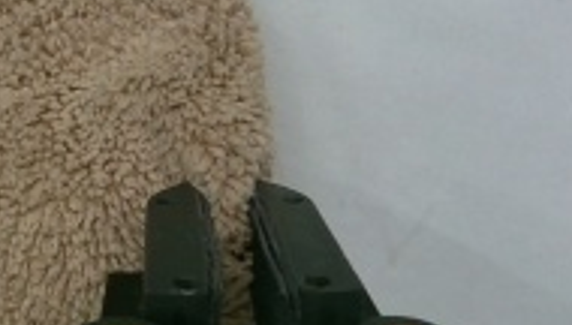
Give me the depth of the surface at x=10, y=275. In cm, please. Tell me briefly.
I'd estimate 9.4 cm.
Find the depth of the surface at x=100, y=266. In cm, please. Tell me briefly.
Approximately 9.8 cm.
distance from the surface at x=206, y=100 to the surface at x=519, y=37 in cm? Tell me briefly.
Estimated: 7.9 cm.
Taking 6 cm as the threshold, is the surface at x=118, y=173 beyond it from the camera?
yes
